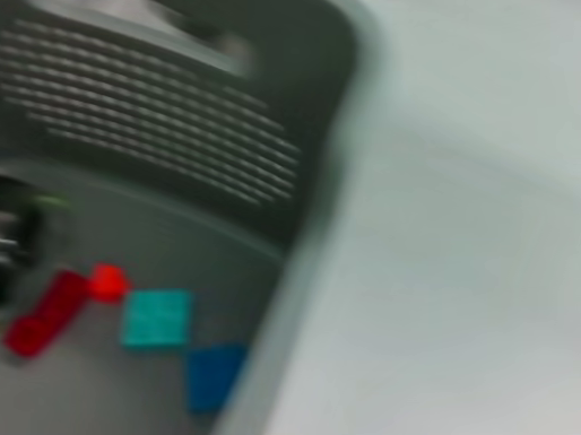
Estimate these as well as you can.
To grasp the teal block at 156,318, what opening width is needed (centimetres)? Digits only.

3.5

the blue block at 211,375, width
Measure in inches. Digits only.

1.0

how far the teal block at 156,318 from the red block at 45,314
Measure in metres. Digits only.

0.057

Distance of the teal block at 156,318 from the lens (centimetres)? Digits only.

37.1

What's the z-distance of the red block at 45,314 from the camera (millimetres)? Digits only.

366

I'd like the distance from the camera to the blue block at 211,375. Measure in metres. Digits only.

0.360

